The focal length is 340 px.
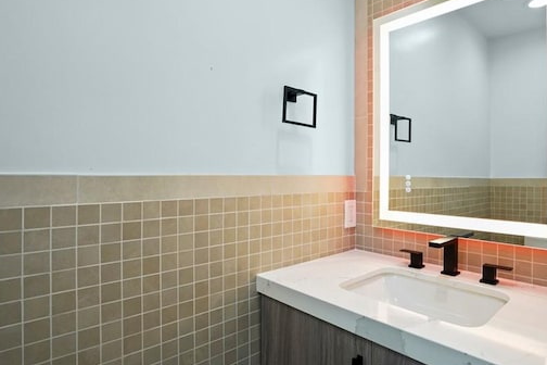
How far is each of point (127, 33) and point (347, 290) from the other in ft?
3.57

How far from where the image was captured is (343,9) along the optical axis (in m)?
1.58

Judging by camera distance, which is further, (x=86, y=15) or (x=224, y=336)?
(x=224, y=336)

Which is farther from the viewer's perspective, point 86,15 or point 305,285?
point 305,285

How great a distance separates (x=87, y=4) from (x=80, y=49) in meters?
0.13

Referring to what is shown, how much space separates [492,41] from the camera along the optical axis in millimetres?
1179

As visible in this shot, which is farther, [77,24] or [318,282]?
[318,282]

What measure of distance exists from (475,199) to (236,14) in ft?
3.77

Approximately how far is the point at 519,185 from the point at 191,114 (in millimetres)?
1161

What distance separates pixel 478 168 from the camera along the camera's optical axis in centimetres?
125

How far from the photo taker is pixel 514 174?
1140mm

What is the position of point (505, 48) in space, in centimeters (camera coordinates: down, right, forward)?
(-49, 84, 114)

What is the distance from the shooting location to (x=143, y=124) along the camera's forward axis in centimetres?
104

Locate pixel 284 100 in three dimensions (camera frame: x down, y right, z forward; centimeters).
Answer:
(-33, 5, 133)

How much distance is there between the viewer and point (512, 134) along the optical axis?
1.14 m

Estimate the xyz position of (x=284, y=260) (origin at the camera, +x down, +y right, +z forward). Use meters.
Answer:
(0.31, 0.05, 1.38)

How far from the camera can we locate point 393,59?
1.49 metres

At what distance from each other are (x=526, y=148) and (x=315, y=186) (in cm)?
80

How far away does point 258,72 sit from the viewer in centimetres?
128

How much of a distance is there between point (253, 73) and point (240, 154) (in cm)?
32

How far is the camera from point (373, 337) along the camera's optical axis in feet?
2.94
